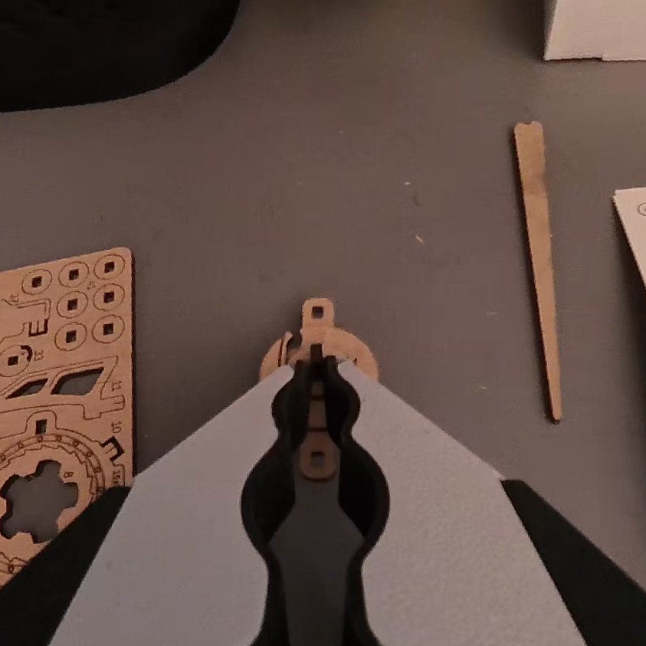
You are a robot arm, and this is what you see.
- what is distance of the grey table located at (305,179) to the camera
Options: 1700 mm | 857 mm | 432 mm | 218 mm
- 218 mm
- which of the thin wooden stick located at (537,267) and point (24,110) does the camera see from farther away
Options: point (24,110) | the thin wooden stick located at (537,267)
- point (24,110)
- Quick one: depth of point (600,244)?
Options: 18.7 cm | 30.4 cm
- 18.7 cm
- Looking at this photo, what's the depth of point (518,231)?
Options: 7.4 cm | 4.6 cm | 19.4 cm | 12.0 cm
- 19.4 cm
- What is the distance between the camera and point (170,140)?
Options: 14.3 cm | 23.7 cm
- 23.7 cm
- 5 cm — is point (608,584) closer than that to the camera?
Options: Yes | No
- No
